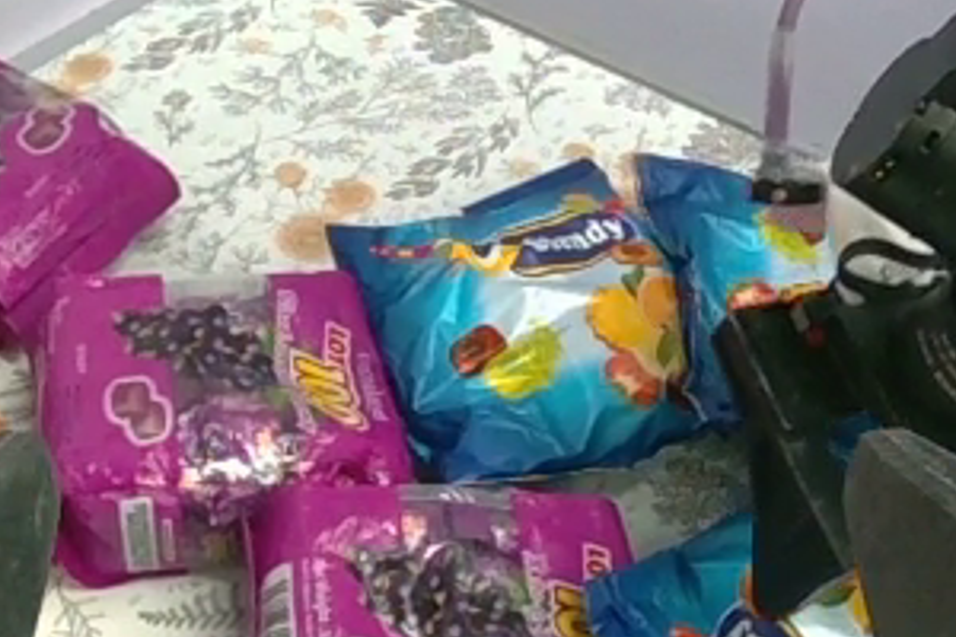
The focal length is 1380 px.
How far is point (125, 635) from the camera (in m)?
0.569
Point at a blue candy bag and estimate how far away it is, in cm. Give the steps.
Position in the image: (524, 291)
Edges: (390, 369), (676, 291)
Size in the image = sqrt((676 - 390)^2 + (369 - 291)^2) = 296 px
Actual size: about 14.7 cm
Distance = focal length * actual size / size in the image = 1380 * 14.7 / 296 = 68.5 cm
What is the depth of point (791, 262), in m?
0.703
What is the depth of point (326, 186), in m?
0.789
